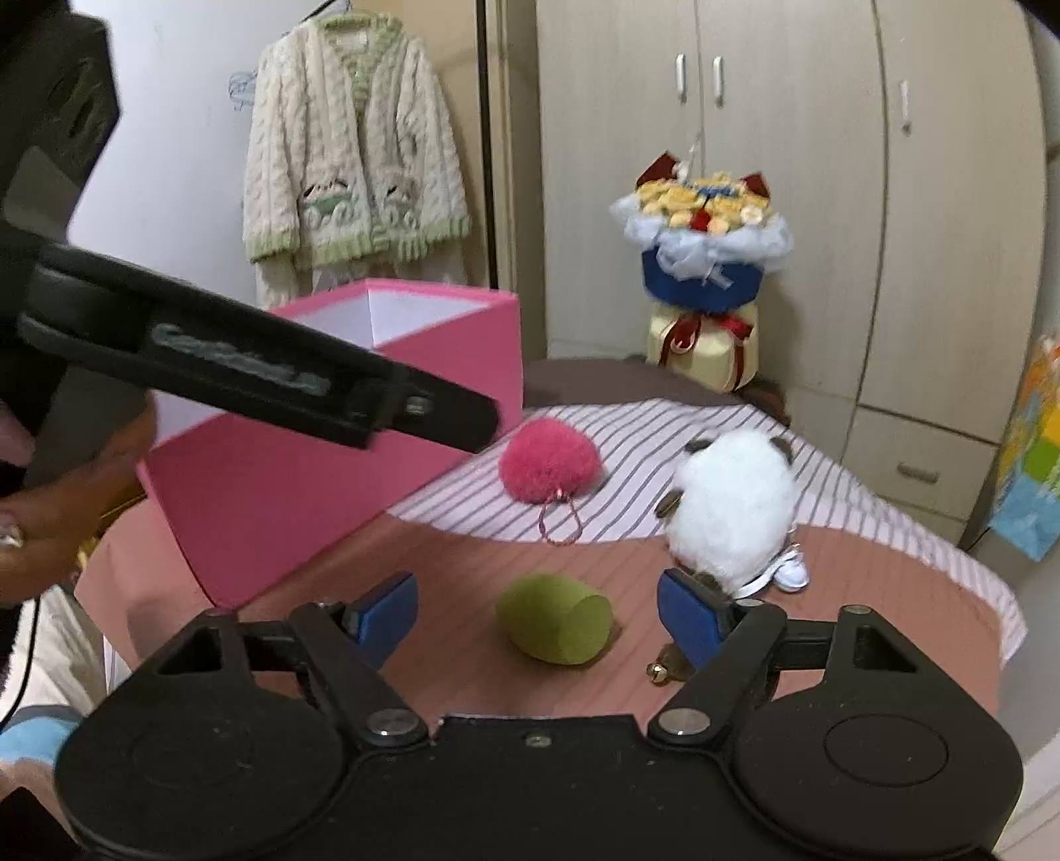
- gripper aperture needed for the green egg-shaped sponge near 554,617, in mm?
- The green egg-shaped sponge near 554,617 is approximately 52 millimeters in width.
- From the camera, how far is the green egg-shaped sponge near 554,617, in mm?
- Along the camera's viewing axis, the green egg-shaped sponge near 554,617 is 200 millimeters out.
